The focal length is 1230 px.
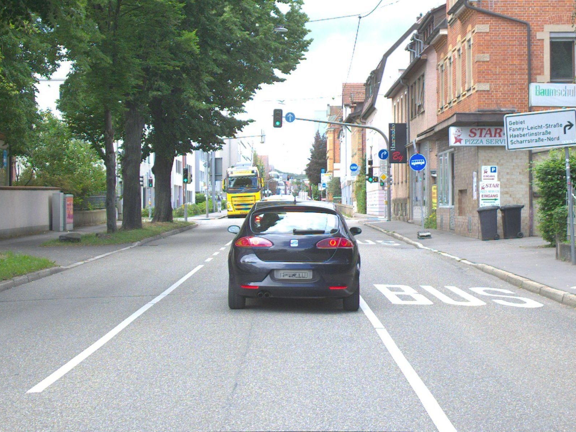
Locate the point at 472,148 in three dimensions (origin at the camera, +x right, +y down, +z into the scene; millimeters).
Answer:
(6472, -2359, 43296)

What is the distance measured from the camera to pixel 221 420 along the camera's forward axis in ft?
27.4

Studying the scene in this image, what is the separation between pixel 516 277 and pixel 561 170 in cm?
997

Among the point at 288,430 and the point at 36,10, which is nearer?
the point at 288,430

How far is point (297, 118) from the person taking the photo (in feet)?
227

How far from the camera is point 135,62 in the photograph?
41.0 metres

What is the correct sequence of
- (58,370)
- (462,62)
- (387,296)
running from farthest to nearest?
(462,62), (387,296), (58,370)

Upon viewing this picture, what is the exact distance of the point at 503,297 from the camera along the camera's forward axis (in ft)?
61.5

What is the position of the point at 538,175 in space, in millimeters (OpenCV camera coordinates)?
(8005, -1281, 39275)

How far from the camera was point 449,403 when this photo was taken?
912 cm

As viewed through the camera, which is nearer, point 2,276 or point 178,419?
point 178,419

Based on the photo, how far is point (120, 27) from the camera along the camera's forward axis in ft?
140

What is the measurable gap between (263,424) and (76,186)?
46.9 metres

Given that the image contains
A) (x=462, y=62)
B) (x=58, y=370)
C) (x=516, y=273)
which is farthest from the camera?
(x=462, y=62)

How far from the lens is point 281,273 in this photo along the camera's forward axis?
15259mm

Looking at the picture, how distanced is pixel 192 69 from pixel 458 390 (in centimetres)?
3970

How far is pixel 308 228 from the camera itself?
52.0ft

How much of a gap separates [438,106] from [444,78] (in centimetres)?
125

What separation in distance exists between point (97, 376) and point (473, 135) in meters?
29.8

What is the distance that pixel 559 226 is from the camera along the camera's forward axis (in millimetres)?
32458

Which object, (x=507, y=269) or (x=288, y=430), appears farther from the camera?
(x=507, y=269)

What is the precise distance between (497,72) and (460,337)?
27.0 m

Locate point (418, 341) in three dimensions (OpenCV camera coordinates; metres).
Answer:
(1.36, 1.31, 12.88)
